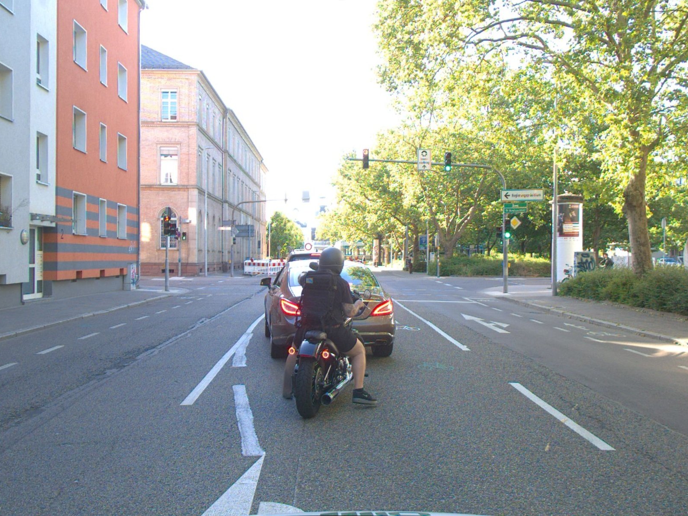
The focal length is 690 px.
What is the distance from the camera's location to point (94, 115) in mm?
25213

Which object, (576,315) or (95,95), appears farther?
(95,95)

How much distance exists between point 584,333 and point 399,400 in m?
8.77

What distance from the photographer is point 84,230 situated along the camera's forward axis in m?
24.4

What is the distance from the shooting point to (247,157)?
76.2m

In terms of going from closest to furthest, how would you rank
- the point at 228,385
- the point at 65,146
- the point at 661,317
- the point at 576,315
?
the point at 228,385
the point at 661,317
the point at 576,315
the point at 65,146

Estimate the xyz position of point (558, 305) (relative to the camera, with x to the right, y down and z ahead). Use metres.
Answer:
(6.71, 1.43, 21.77)

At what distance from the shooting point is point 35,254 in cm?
2115

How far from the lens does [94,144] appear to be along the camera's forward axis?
2519cm

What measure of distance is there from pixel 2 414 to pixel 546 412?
5428mm

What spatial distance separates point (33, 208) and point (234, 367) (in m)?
13.1

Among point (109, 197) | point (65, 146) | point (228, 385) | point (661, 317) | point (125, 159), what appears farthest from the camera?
point (125, 159)

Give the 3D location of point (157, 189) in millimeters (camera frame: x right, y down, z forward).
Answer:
(-12924, -4491, 47953)

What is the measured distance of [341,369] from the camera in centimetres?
687

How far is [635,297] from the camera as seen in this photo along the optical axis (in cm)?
2023

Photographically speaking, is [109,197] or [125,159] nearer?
[109,197]

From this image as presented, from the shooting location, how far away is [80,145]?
79.8ft

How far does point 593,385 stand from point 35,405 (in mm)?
6490

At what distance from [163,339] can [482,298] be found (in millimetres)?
16004

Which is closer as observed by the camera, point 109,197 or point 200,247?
point 109,197

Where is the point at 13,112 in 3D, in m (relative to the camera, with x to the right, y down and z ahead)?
(-8.91, -3.72, 18.62)

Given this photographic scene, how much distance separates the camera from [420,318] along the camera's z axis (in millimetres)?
17098

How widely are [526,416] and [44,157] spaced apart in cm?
1859
